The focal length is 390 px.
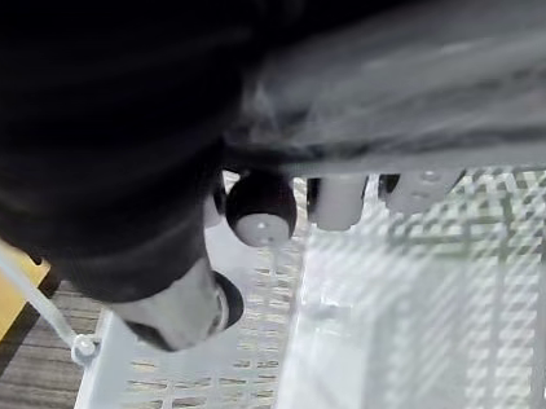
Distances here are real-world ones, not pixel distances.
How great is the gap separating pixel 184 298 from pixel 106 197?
0.111 ft

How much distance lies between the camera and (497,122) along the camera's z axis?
0.06 meters

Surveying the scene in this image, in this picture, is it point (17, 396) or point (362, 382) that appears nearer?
point (362, 382)

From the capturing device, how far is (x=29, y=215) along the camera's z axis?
6.5cm

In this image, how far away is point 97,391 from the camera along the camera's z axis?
0.20 m

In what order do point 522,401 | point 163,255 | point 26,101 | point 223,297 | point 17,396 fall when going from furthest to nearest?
point 17,396, point 522,401, point 223,297, point 163,255, point 26,101

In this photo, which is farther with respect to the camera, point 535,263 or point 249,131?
point 535,263

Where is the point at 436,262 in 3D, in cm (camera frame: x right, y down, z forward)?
(15.0, 5.3, 35.6)

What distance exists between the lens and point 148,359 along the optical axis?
224 millimetres

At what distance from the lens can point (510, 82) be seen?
2.34 inches

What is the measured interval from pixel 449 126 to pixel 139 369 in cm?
21.5

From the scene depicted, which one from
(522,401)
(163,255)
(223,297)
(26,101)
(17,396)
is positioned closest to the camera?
(26,101)

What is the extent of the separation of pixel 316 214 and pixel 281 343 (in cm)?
27.1

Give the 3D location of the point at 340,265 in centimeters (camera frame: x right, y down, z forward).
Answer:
(6.6, 6.1, 37.9)

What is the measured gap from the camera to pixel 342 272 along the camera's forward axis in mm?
377

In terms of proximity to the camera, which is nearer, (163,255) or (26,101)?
(26,101)

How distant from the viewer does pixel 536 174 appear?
13.31 inches

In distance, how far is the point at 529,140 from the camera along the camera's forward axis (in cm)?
6.3

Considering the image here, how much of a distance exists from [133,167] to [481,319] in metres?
0.35

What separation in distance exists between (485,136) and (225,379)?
0.903 feet

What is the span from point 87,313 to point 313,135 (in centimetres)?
69.8

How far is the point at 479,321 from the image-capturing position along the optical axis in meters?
0.33

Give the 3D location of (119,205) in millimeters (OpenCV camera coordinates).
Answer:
(-26, 0, 65)
